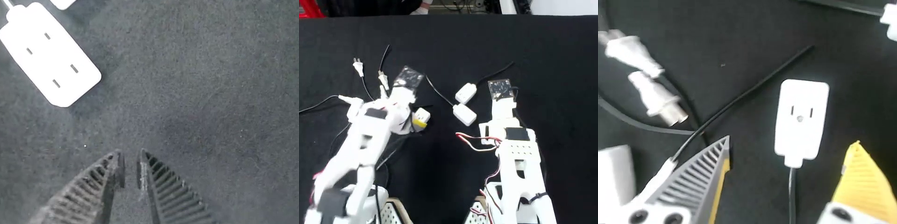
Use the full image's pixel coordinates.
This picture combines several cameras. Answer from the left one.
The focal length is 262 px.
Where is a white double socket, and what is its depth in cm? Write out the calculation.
Location: (48, 55)
Edge pixels: (15, 61), (59, 24)
Span in pixels = sqrt((59 - 15)**2 + (61 - 24)**2) = 57 px
Real span ~ 3.1 cm
Distance from the camera = focal length * real span / span in pixels = 262 * 3.1 / 57 = 14.2 cm
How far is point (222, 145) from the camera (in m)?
0.159
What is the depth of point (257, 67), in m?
0.155
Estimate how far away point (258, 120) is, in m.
0.158
